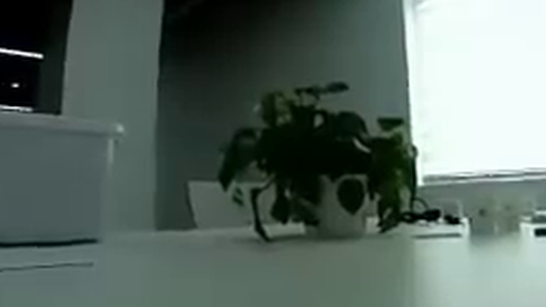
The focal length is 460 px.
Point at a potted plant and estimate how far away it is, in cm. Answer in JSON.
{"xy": [331, 168], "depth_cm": 90.6}
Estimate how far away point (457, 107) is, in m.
2.455
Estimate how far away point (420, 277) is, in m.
0.430
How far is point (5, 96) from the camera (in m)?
4.505
